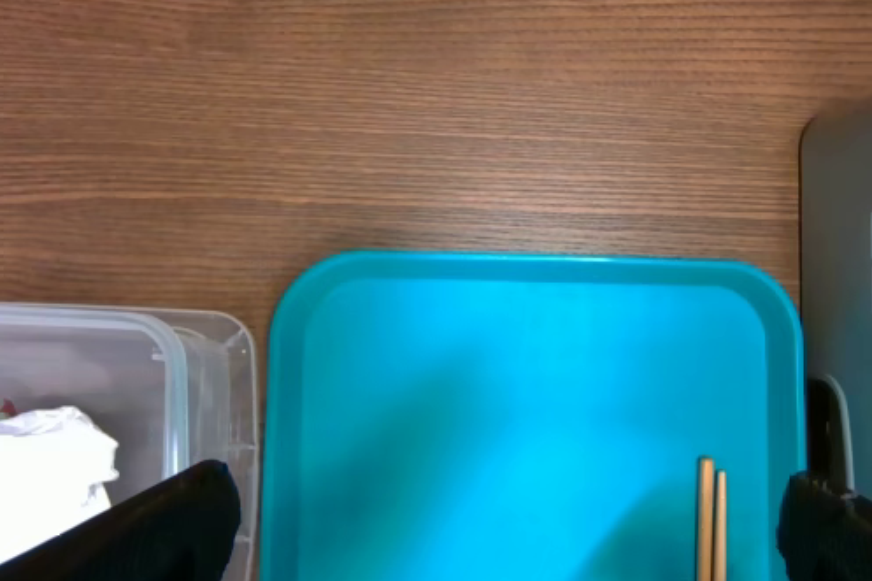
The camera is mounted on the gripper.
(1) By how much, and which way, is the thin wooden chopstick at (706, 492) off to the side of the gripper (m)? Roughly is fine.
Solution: right: 0.11
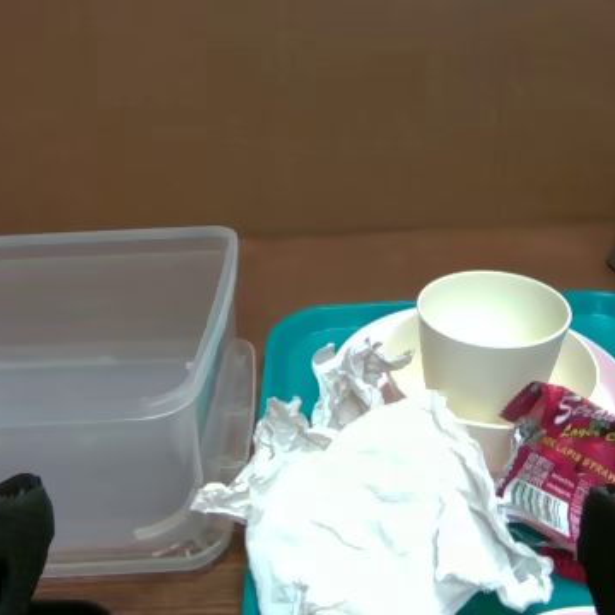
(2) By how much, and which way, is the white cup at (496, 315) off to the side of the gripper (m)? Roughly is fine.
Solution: right: 0.10
